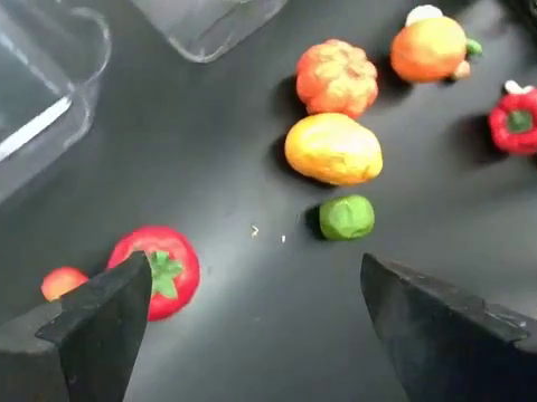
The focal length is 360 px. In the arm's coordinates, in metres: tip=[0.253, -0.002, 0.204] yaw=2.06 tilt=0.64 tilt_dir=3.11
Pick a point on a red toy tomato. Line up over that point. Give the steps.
Red toy tomato: at (157, 240)
Going straight down, the gripper lands at: (165, 273)
Gap right in the picture ≈ -0.005 m
Gap up in the picture ≈ 0.023 m
Picture right, in the arm's axes = (cos(yaw), sin(yaw)) = (cos(2.06), sin(2.06)) = (-0.470, 0.883)
Picture up, in the arm's axes = (-sin(yaw), cos(yaw)) = (-0.883, -0.470)
Move = gap right * picture right + gap up * picture up = -0.005 * (-0.470, 0.883) + 0.023 * (-0.883, -0.470) = (-0.018, -0.015) m
New position = tip + move = (0.253, -0.002) + (-0.018, -0.015) = (0.235, -0.017) m
Distance to move = sqrt((-0.018)^2 + (-0.015)^2) = 0.023 m
Lined up already (within 0.02 m)? 0.023 >= 0.02, so no
